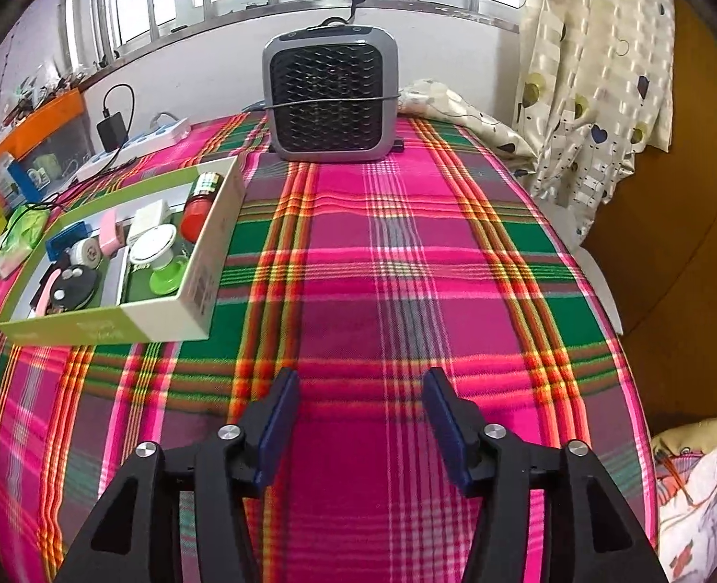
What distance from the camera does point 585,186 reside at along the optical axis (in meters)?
0.588

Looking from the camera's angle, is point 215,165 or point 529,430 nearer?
point 529,430

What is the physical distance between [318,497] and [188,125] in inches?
21.31

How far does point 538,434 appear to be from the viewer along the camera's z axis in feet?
0.339

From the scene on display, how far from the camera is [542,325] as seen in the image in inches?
5.54

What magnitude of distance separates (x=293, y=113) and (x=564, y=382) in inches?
10.72

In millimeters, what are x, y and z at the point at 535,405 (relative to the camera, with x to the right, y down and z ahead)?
(83, 53, 112)

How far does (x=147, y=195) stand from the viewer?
0.667 feet

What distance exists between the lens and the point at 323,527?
3.33 inches

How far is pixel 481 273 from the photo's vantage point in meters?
0.166

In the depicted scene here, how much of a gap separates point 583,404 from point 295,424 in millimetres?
140

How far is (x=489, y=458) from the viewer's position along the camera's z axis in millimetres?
65

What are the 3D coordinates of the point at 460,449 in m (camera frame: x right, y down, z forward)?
(0.028, 0.042, 0.068)

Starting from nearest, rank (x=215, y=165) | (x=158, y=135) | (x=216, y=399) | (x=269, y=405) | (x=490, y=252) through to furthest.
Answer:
(x=269, y=405) < (x=216, y=399) < (x=490, y=252) < (x=215, y=165) < (x=158, y=135)

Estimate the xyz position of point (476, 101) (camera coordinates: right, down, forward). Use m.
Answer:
(0.270, -0.439, 0.537)

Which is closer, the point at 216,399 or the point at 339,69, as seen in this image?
the point at 216,399

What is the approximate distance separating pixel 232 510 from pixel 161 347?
4.73 inches

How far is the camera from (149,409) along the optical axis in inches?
4.38

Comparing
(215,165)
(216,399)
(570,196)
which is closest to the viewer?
(216,399)

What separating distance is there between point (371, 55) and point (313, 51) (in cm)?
4.6

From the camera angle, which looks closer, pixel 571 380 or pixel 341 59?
pixel 571 380

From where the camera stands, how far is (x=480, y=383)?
0.122 meters

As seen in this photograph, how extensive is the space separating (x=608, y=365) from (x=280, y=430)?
0.174 meters
